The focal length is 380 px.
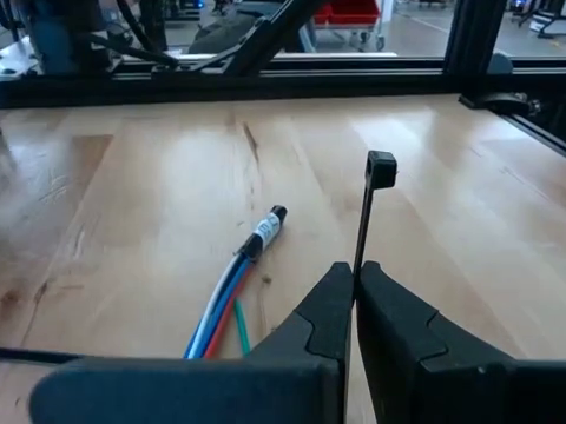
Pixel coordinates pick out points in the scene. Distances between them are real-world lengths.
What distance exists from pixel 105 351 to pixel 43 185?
13.5 centimetres

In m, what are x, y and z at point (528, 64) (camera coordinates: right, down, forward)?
(0.271, -0.163, 0.398)

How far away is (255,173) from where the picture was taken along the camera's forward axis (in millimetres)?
238

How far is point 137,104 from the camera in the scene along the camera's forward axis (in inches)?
13.32

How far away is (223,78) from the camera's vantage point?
33.7cm

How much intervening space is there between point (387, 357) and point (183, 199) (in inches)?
6.50

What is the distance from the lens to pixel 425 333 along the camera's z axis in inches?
2.50

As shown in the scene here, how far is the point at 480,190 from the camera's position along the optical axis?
0.221 m

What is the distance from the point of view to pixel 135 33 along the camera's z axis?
357mm

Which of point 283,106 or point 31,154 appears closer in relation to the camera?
point 31,154

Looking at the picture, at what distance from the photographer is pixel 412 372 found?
0.058 metres

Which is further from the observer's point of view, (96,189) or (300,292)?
(96,189)

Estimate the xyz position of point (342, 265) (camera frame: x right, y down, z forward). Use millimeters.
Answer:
(16, 15, 103)

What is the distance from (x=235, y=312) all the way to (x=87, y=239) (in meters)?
0.087

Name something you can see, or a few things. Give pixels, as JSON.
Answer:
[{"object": "thin black ziptie", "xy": [380, 171]}, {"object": "cables", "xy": [243, 277]}]

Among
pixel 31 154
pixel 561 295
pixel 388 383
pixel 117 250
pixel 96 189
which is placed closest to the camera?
pixel 388 383

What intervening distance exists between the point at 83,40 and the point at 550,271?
0.357m

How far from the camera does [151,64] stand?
1.165ft
